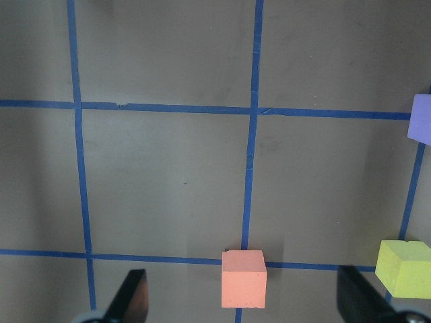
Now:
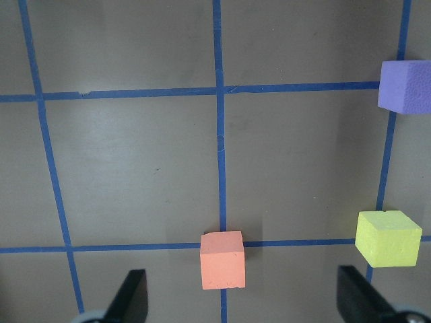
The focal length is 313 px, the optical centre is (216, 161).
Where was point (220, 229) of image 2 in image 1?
[241, 248]
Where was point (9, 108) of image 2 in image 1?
[47, 114]
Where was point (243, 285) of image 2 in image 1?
[262, 306]
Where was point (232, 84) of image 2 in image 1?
[266, 106]
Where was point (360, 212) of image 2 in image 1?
[382, 241]
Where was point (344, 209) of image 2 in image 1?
[366, 236]
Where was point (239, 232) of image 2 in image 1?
[260, 252]
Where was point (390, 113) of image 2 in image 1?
[419, 144]
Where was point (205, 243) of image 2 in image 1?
[226, 260]
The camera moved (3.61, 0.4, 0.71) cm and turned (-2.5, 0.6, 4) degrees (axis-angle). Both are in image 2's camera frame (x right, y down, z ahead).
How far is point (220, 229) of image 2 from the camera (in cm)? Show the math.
In image 1: (241, 248)
Lens distortion: small
With the camera's turn undone = (241, 248) rotated by (2.5, -0.6, -4) degrees = (243, 232)
Parallax in x = 243 - 220 = 23 px
Pixels from centre = 243 - 216 = 27 px
Depth = (focal length * move right - pixels from centre * move ahead) / parallax = (313 * 3.61 - 27 * 0.71) / 23 = (1129.93 - 19.17) / 23 = 1110.76 / 23 = 48.3 cm
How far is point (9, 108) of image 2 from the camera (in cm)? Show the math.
In image 1: (47, 114)
Lens distortion: small
With the camera's turn undone = (47, 114) rotated by (2.5, -0.6, -4) degrees = (38, 112)
Parallax in x = 38 - 9 = 29 px
Pixels from centre = 38 - 216 = -178 px
Depth = (focal length * move right - pixels from centre * move ahead) / parallax = (313 * 3.61 - (-178) * 0.71) / 29 = (1129.93 - (-126.38)) / 29 = 1256.31 / 29 = 43.3 cm
